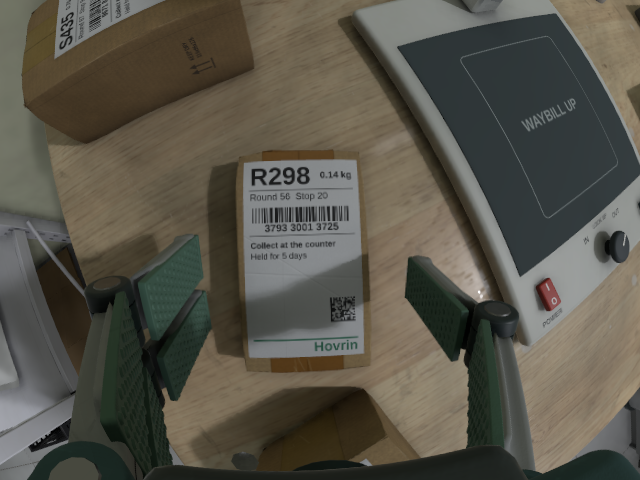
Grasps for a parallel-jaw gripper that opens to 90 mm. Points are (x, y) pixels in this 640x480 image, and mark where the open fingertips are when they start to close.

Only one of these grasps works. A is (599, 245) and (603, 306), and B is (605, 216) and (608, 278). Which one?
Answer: B

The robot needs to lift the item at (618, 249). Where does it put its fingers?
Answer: [[609, 221], [611, 273]]

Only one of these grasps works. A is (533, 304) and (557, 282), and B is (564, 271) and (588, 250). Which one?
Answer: A

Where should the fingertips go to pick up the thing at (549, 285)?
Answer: [[531, 306], [559, 282]]

